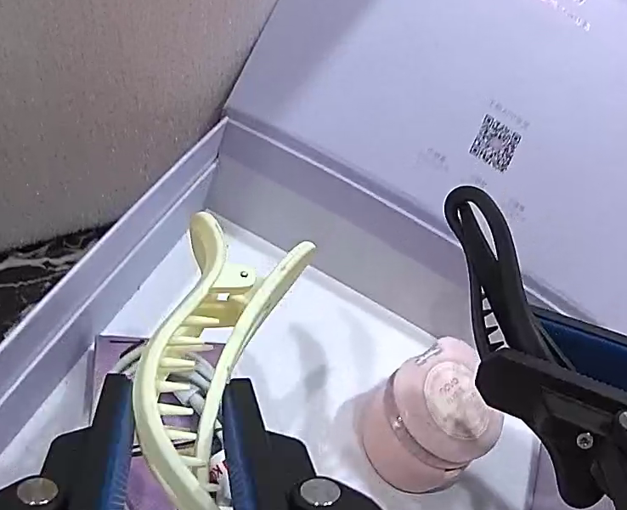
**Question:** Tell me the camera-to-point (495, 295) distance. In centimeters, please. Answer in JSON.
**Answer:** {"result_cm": 15.8}

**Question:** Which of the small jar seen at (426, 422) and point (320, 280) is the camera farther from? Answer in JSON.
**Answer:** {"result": "point (320, 280)"}

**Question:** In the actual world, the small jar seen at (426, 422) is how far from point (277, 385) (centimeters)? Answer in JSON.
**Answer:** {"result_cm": 6.4}

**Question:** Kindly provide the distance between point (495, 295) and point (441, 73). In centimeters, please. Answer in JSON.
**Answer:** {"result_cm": 10.5}

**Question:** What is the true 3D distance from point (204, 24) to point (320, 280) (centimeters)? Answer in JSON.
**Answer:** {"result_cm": 13.0}

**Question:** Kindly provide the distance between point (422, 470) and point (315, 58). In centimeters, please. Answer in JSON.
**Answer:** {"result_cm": 17.3}

